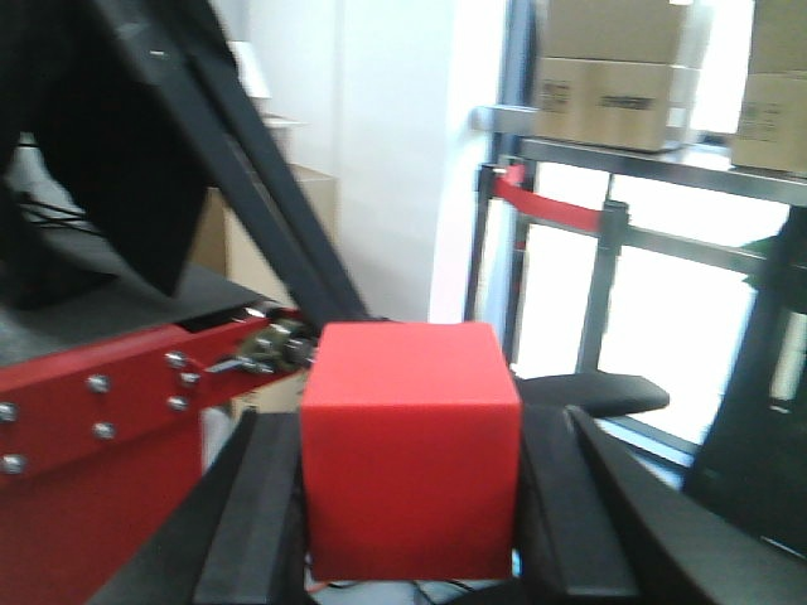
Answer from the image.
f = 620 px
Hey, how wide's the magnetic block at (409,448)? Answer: 0.032 m
